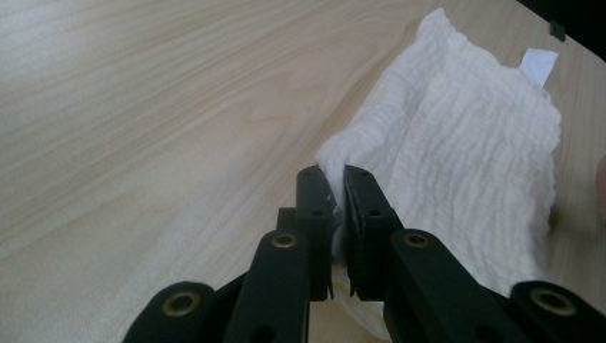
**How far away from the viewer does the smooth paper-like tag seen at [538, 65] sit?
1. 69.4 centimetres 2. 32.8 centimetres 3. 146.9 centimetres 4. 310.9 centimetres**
2. 32.8 centimetres

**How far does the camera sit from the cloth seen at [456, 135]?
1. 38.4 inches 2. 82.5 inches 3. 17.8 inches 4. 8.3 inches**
4. 8.3 inches

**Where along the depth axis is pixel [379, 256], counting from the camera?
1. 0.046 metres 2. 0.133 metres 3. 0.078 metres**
3. 0.078 metres

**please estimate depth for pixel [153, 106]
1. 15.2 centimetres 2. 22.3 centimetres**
1. 15.2 centimetres

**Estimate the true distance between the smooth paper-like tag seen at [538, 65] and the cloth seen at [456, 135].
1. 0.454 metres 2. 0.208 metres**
2. 0.208 metres

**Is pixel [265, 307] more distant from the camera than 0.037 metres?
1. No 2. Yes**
2. Yes

